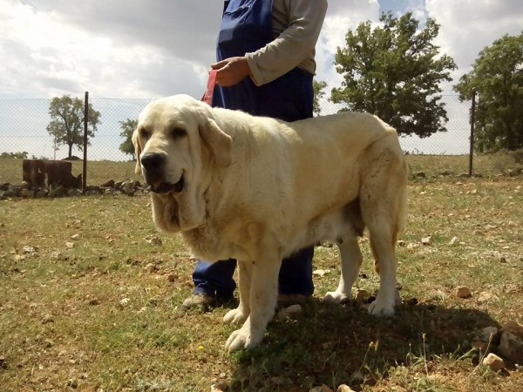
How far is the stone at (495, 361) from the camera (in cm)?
228.1
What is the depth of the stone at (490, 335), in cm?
265.0
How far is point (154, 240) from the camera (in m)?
5.523
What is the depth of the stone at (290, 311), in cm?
326.2
